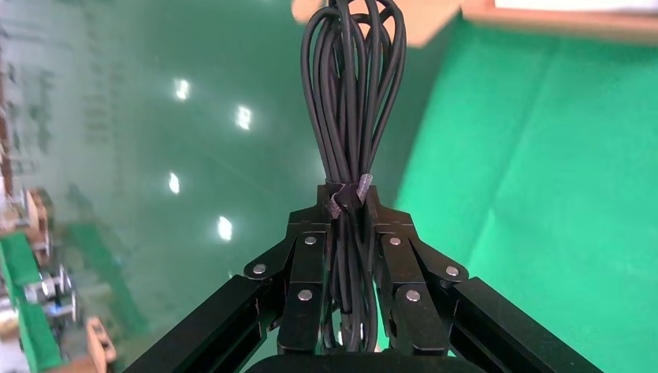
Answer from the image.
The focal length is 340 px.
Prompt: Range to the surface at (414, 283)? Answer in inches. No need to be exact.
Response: roughly 4 in

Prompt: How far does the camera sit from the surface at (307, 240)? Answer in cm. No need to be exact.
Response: roughly 12 cm

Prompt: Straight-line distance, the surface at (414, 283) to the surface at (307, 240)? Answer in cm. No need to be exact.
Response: roughly 4 cm

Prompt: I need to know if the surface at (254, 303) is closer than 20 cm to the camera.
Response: yes

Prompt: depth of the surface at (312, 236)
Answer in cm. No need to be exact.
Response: roughly 12 cm

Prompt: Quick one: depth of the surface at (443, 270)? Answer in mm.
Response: roughly 109 mm

